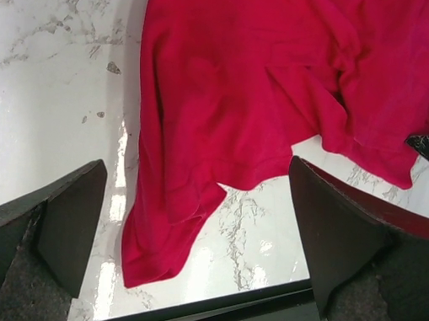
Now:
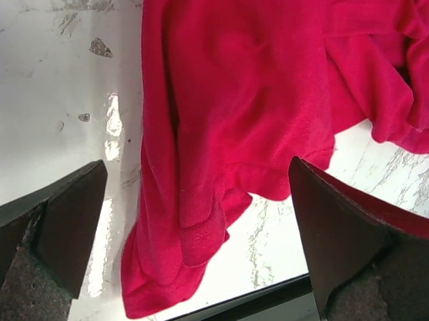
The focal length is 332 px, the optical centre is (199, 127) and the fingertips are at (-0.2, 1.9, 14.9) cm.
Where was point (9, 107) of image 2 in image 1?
[54, 104]
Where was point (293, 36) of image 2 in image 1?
[238, 60]
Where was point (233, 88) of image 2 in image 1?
[200, 94]
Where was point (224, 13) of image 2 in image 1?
[192, 46]
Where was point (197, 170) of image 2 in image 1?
[176, 147]
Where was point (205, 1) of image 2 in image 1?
[180, 38]
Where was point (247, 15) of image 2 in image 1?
[207, 47]
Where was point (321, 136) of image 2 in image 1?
[276, 140]
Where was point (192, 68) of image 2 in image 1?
[172, 80]
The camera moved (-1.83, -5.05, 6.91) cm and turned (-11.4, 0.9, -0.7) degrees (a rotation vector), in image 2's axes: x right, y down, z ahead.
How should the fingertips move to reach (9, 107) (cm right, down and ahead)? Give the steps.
Same point in image 1: (54, 104)
Lens distortion: small
With the camera's turn undone = (54, 104) rotated by (11.4, -0.9, 0.7) degrees = (43, 33)
Shift in y = 33 - 107 = -74 px
Pixels from centre = 33 - 127 = -94 px
Depth = (focal length * move down - pixels from centre * move ahead) / shift = (332 * (-5.05) - (-94) * 6.91) / (-74) = (-1676.6 - (-649.54)) / (-74) = -1027.06 / (-74) = 13.9 cm
Right of the camera = (x - centre x) * depth / focal length = (9 - 199) * 13.9 / 332 = -8.0 cm
Down from the camera = (y - centre y) * depth / focal length = (107 - 127) * 13.9 / 332 = -0.8 cm
From the fingertips = (right, down, depth) - fingertips = (-8.0, -0.8, 13.9) - (-0.2, 1.9, 14.9) = (-7.8, -2.7, -1.0) cm
Between the fingers? no
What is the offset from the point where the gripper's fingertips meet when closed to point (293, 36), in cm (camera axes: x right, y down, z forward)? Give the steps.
Same point in image 1: (238, 60)
Lens distortion: small
With the camera's turn undone = (238, 60) rotated by (11.4, -0.9, 0.7) degrees = (236, -12)
Shift in x = 236 - 293 = -57 px
Pixels from centre = 236 - 199 = 37 px
Depth = (focal length * move right - pixels from centre * move ahead) / shift = (332 * (-1.83) - 37 * 6.91) / (-57) = (-607.56 - 255.67) / (-57) = -863.23 / (-57) = 15.1 cm
Right of the camera = (x - centre x) * depth / focal length = (293 - 199) * 15.1 / 332 = 4.3 cm
Down from the camera = (y - centre y) * depth / focal length = (36 - 127) * 15.1 / 332 = -4.1 cm
From the fingertips = (right, down, depth) - fingertips = (4.3, -4.1, 15.1) - (-0.2, 1.9, 14.9) = (4.5, -6.0, 0.2) cm
Between the fingers? no
